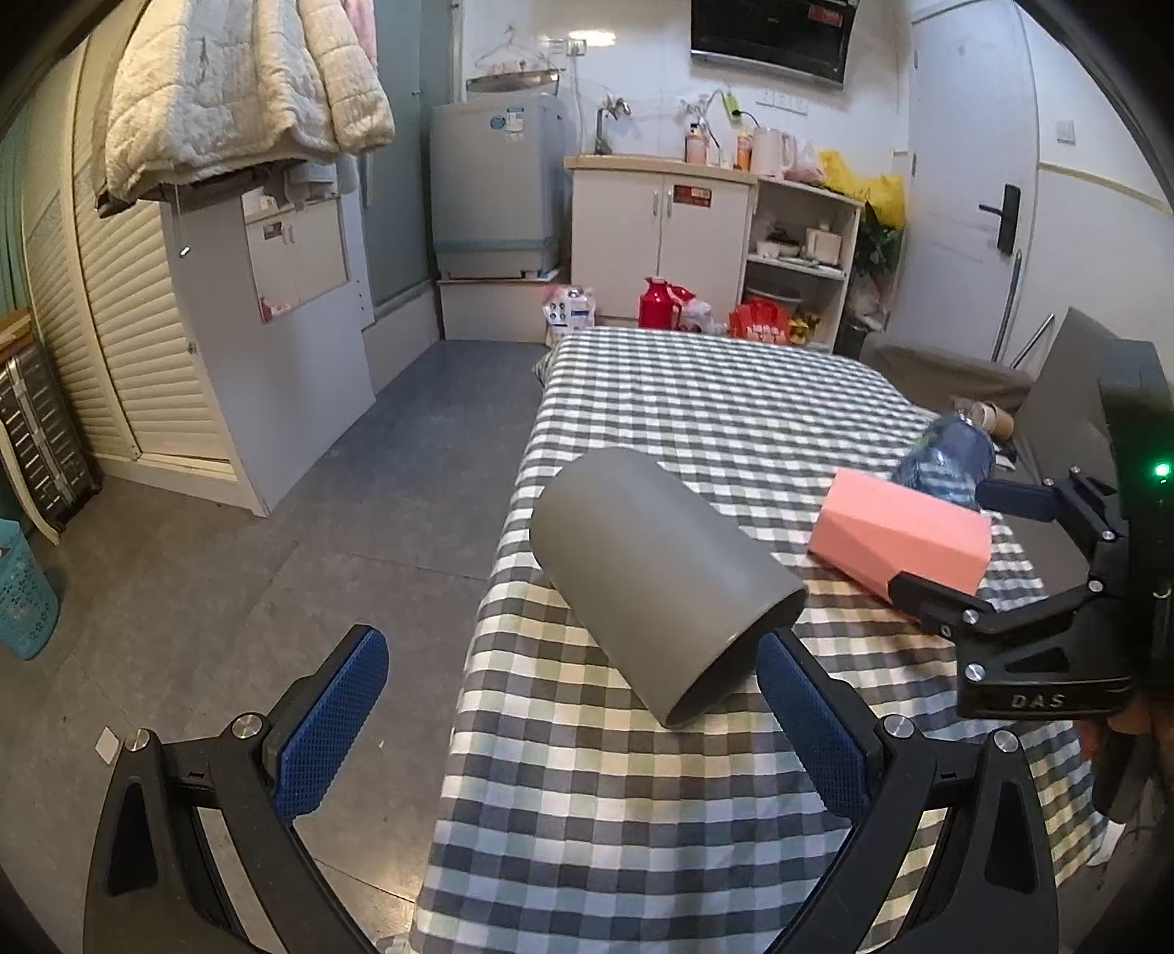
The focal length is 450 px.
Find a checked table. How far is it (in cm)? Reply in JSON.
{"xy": [705, 397], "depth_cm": 36.8}
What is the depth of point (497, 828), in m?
0.129
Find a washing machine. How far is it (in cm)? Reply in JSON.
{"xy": [492, 191], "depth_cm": 144.8}
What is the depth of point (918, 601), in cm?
14.3
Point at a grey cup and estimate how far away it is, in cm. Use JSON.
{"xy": [661, 580], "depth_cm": 13.9}
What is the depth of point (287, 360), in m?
0.978
